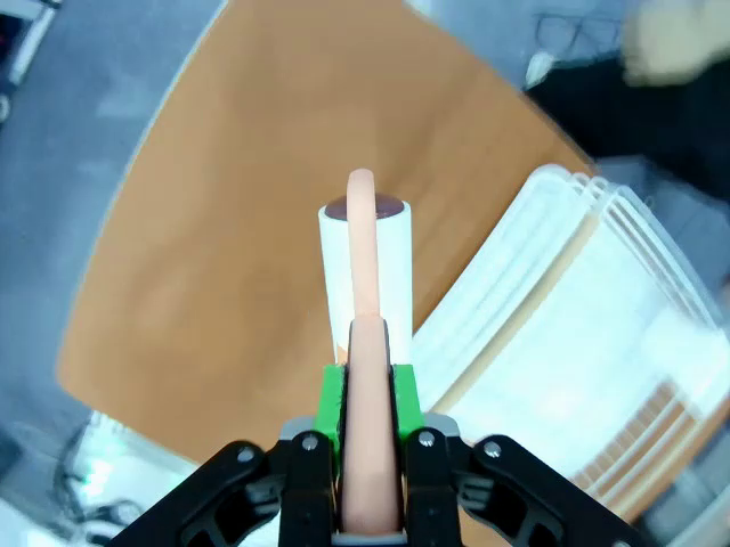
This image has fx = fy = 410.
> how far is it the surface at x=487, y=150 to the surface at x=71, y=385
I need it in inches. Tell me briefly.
The estimated distance from the surface at x=71, y=385 to the surface at x=487, y=150 is 22.7 in.
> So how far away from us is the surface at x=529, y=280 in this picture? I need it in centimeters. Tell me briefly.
The surface at x=529, y=280 appears at a camera distance of 45.2 cm.
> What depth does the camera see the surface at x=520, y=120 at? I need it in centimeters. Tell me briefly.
Seen from the camera, the surface at x=520, y=120 lies at a depth of 38.6 cm.
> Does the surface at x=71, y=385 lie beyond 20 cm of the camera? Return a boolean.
true
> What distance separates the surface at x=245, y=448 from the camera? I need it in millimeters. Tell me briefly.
Relative to the camera, the surface at x=245, y=448 sits at a depth of 98 mm.
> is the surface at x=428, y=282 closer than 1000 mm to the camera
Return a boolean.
true
